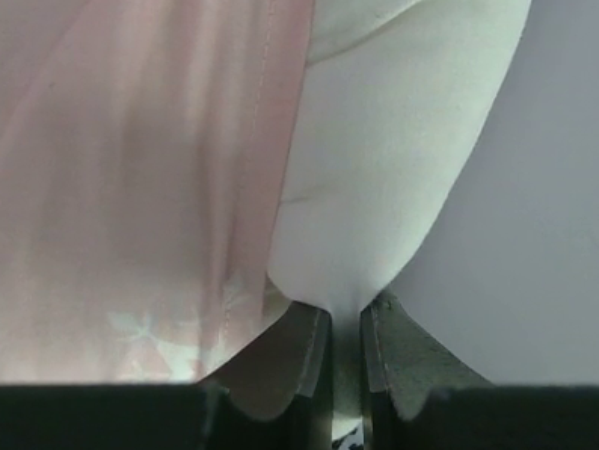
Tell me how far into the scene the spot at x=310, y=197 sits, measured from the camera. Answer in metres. About 0.121m.
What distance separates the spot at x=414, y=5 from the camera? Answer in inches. 5.4in.
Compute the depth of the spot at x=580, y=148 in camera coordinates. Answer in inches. Estimated at 31.4in.
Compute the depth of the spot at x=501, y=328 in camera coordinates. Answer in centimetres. Around 89.6cm.
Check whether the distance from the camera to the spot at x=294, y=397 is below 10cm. yes
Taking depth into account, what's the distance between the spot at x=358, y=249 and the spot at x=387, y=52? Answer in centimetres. I get 4.6cm.
